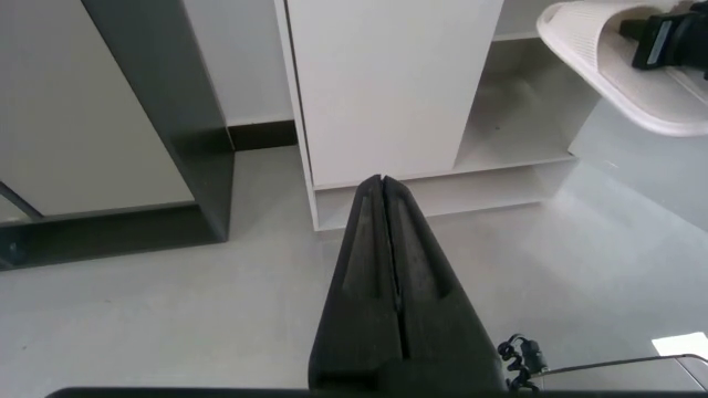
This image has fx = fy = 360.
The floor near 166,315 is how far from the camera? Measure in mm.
614 millimetres
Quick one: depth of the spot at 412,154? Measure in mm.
576 millimetres
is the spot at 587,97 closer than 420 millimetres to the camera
no
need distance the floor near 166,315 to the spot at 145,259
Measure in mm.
125 millimetres
